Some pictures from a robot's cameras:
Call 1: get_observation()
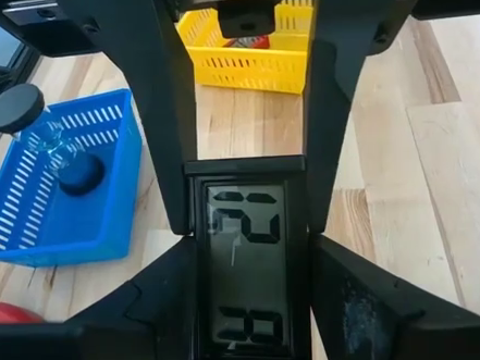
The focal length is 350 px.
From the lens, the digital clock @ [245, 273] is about 9.7 centimetres away.
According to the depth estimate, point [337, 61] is 9.4 centimetres from the camera.
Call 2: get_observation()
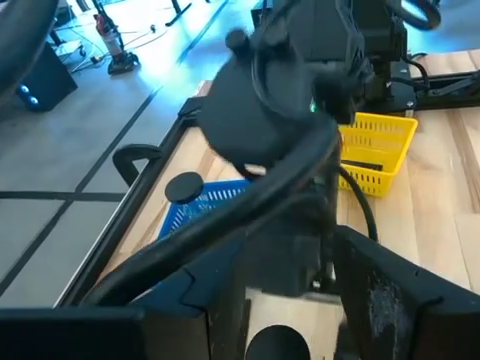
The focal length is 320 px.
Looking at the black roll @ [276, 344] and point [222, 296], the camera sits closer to point [222, 296].
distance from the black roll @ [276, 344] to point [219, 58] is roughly 314.3 centimetres
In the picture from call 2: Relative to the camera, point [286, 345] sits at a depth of 22.4 centimetres.
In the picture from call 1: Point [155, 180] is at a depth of 32.1 centimetres.
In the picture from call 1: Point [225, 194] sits 10.0 centimetres from the camera.
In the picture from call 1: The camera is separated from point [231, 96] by 36.3 centimetres.
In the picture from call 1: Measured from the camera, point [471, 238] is 23.9 centimetres away.
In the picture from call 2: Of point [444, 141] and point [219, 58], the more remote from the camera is point [219, 58].
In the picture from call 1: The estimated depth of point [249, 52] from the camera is 30.3 centimetres.
